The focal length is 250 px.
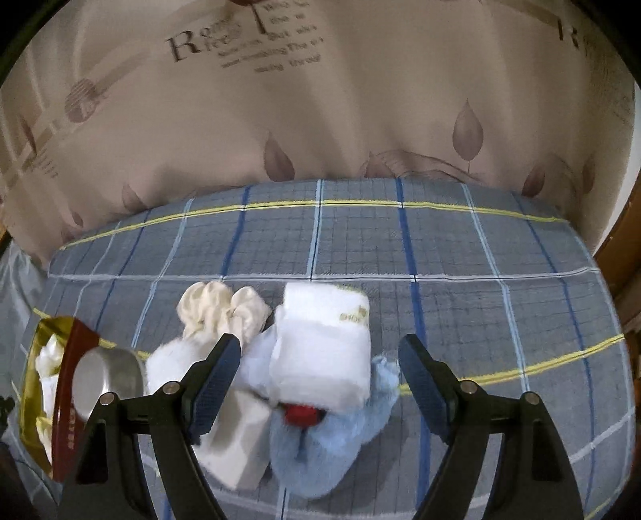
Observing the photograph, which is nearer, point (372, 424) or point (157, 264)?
point (372, 424)

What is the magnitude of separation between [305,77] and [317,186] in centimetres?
14.9

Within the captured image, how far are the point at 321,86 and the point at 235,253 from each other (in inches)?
8.64

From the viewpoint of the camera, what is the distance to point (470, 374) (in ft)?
0.552

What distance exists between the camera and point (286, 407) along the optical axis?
0.133 m

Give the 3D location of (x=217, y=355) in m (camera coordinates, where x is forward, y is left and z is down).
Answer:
(0.090, 0.041, 0.034)

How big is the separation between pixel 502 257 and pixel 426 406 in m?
0.248

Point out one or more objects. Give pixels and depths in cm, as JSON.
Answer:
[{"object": "curtain", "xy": [321, 120], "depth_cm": 25.4}]

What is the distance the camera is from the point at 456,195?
11.68 inches

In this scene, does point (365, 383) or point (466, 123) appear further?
point (466, 123)

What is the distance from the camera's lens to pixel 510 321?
0.618ft

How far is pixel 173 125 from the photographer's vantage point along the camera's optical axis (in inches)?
10.08

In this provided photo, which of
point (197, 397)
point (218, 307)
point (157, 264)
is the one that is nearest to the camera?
point (197, 397)

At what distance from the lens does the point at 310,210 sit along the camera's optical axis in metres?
0.306

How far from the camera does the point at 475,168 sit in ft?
0.954

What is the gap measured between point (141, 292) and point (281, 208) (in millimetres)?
226

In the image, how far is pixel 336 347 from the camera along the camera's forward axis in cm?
13.5

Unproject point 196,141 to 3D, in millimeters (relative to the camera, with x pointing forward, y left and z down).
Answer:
(281, 173, -183)
